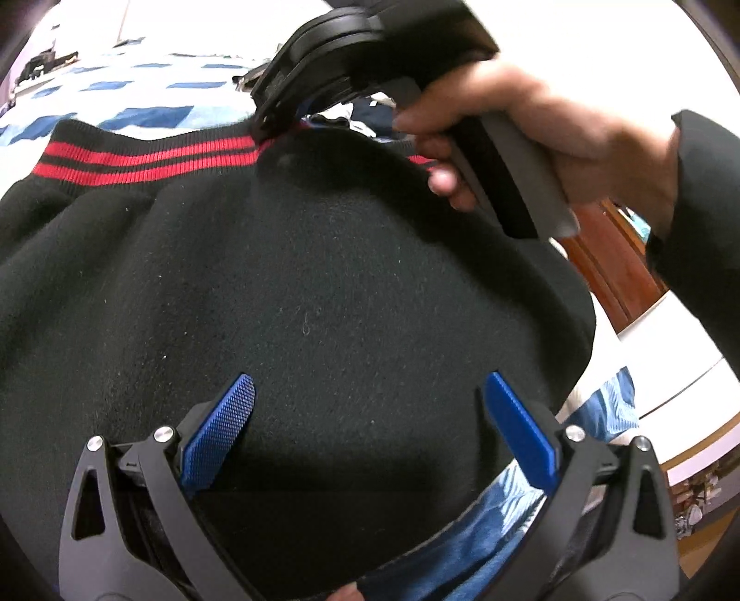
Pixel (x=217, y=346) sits 115 mm from the camera.
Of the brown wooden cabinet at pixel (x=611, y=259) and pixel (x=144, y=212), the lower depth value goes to pixel (x=144, y=212).
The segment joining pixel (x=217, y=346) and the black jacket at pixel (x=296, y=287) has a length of 48 mm.
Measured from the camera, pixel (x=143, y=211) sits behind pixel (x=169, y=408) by 39 mm.
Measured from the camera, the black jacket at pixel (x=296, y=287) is 138 mm away.
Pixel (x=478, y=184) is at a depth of 121 mm.
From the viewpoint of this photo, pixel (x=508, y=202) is 116 mm away.
